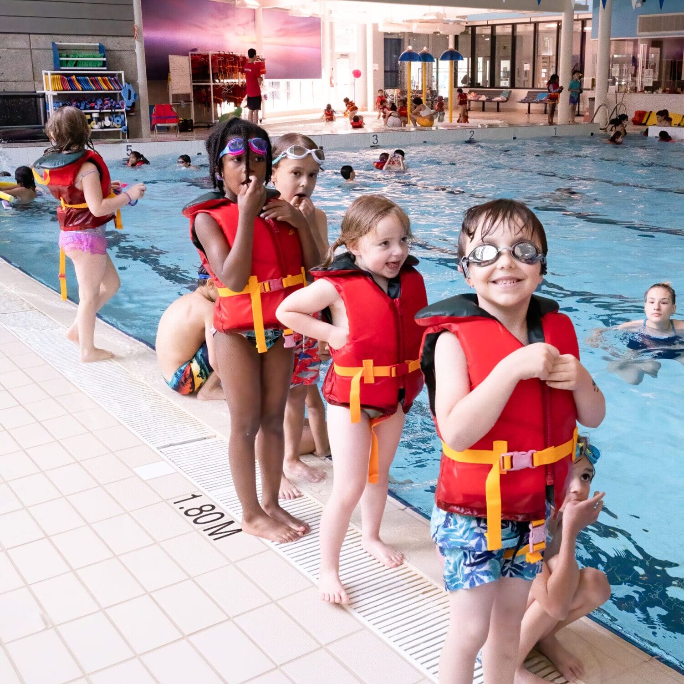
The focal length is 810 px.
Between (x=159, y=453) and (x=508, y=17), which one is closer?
(x=159, y=453)

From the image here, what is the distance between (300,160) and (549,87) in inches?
821

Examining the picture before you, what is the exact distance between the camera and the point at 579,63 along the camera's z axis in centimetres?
2906

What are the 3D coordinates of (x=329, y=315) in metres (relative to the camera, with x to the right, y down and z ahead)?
(-0.04, -0.08, 2.44)

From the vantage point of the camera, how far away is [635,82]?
949 inches

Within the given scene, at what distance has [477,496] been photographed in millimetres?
1729

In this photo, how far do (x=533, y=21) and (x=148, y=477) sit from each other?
2998cm

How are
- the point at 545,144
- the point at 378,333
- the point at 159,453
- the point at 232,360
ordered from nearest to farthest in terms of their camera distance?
1. the point at 378,333
2. the point at 232,360
3. the point at 159,453
4. the point at 545,144

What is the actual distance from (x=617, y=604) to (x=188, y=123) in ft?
58.6

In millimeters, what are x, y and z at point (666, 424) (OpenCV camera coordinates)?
(1909, 484, 4777)

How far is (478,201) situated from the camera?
12.0m

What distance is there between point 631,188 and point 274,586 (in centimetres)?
1203

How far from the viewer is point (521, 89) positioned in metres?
30.3

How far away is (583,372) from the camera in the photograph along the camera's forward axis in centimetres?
164

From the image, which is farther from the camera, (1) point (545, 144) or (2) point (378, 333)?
(1) point (545, 144)

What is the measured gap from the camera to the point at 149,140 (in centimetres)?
1653

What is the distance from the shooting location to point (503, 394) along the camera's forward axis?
1.60 m

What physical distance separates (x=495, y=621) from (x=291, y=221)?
1.47m

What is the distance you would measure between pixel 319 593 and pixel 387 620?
9.4 inches

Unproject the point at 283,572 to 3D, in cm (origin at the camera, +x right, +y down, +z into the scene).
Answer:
(-19, 76, 268)

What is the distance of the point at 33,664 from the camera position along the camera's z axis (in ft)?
7.32

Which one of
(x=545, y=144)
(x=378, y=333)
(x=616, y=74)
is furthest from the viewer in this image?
(x=616, y=74)

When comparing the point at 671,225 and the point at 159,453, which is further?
the point at 671,225
